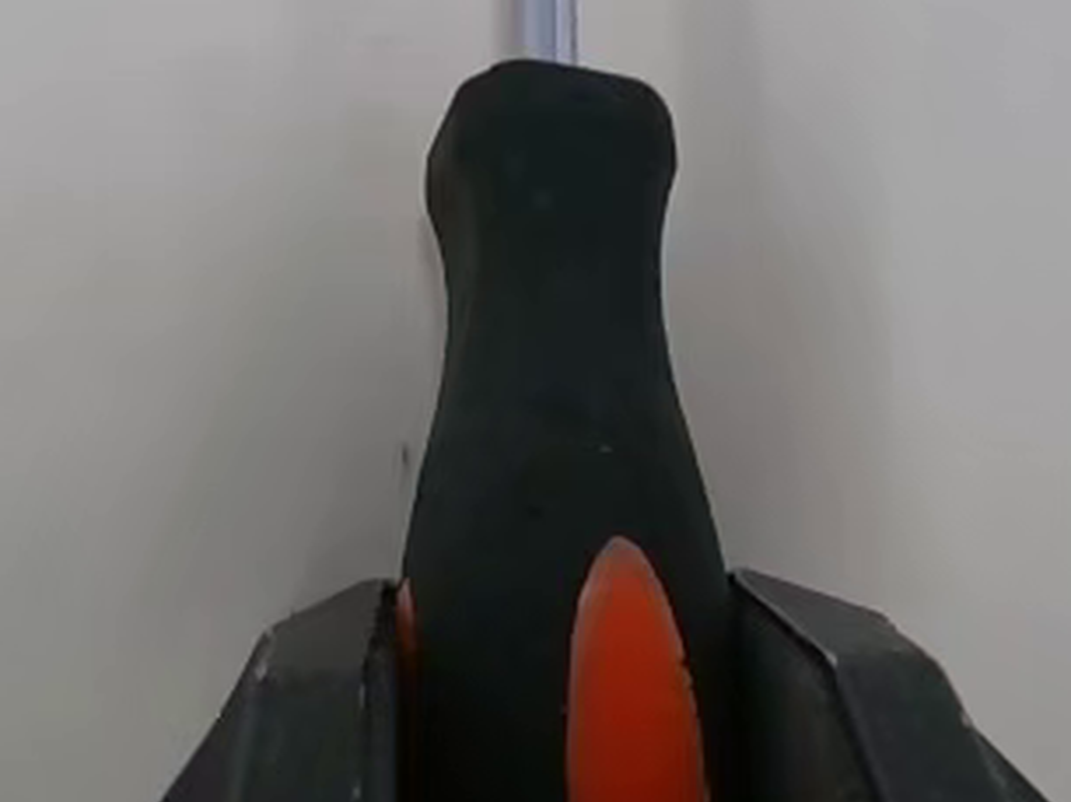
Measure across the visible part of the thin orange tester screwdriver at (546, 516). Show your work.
Physical size ≈ 1.9 cm
Edge pixels: (414, 516), (708, 516)
Size in the image = 708 − 414 = 294 px
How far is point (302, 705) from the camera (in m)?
0.073
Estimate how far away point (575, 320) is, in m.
0.095
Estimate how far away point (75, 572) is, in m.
0.107
